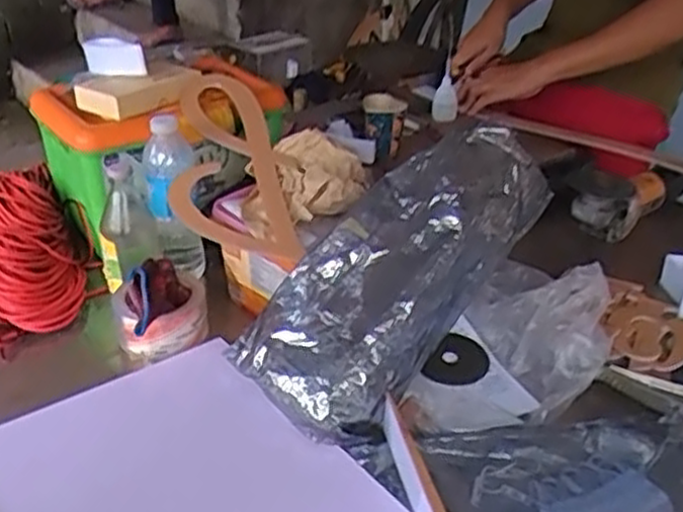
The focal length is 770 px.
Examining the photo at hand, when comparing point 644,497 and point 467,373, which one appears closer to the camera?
point 644,497

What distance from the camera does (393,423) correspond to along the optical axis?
72.8cm

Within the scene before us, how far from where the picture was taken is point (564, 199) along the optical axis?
3.575ft

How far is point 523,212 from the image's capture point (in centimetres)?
83.2

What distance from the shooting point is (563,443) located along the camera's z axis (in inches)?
28.42

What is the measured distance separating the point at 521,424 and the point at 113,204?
51.6 centimetres

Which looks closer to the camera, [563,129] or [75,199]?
[75,199]

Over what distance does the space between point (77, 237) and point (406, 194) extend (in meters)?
0.490

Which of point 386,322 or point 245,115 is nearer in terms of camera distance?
point 386,322

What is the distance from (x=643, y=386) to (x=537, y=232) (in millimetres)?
360

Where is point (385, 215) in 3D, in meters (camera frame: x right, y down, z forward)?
(0.046, -0.044, 0.830)

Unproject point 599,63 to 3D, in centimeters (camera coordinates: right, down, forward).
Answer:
(53.8, -40.3, 163.7)

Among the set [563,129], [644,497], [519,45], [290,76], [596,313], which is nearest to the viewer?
[644,497]

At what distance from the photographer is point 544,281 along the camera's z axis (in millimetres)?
863

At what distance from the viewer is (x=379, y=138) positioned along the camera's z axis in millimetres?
1350

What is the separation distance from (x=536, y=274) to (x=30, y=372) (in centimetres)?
57.3

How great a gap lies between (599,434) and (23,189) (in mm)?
769

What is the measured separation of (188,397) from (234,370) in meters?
0.063

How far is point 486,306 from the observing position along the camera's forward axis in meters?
0.872

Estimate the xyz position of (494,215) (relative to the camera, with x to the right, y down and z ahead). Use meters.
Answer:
(0.162, -0.043, 0.827)

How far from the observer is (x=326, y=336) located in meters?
0.793

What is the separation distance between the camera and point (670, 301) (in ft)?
3.241

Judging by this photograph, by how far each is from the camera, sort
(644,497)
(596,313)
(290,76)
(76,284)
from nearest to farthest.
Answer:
(644,497), (596,313), (76,284), (290,76)
